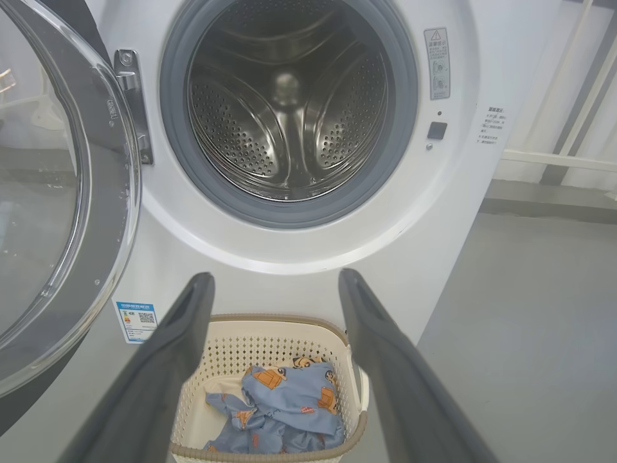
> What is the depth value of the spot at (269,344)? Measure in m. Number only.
0.554
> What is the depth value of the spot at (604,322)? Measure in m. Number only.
0.818
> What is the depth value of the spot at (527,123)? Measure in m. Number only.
1.279
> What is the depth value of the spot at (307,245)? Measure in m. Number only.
0.510
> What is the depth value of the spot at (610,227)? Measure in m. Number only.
1.321
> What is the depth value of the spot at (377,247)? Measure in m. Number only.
0.502
